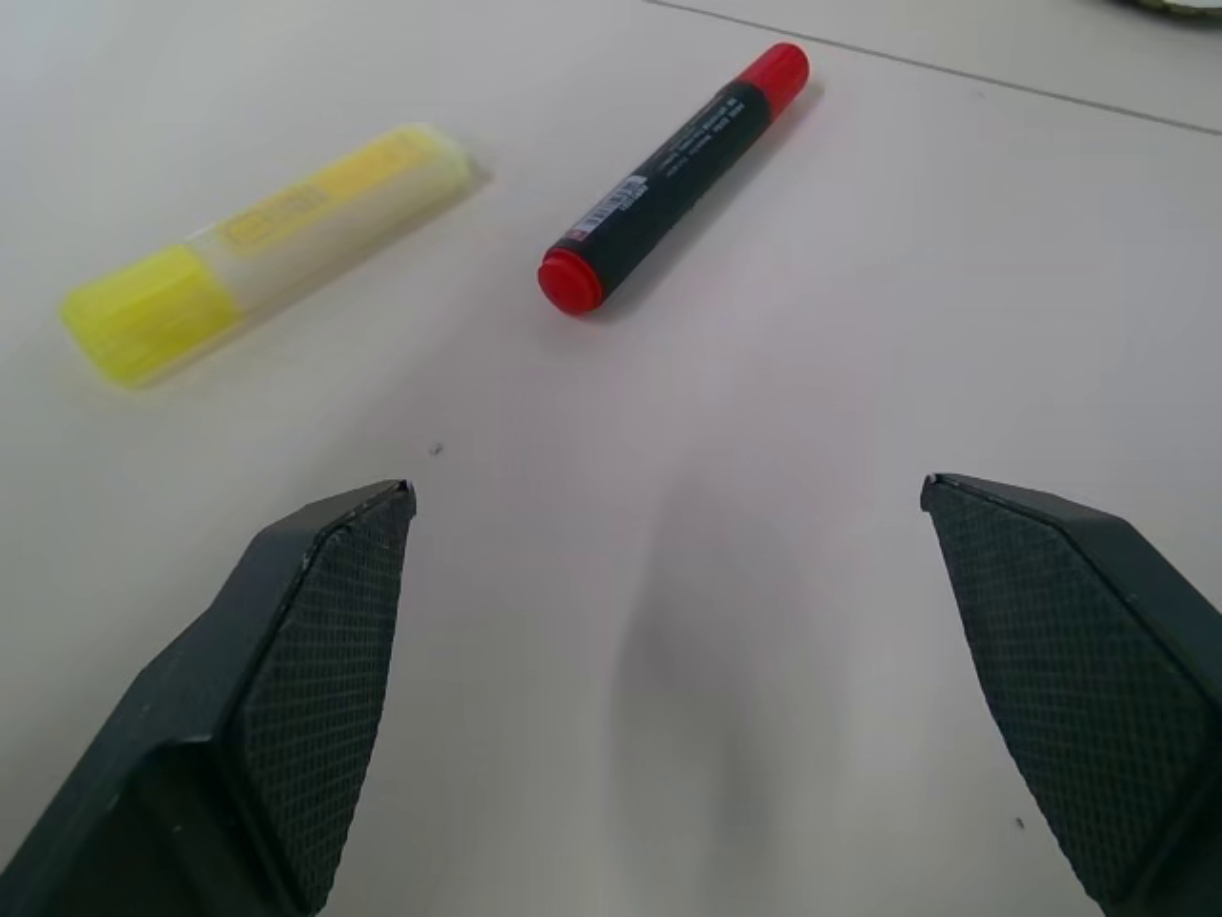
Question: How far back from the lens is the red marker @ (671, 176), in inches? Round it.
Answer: Around 8 inches

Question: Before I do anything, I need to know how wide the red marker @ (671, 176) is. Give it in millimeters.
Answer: Around 17 millimeters

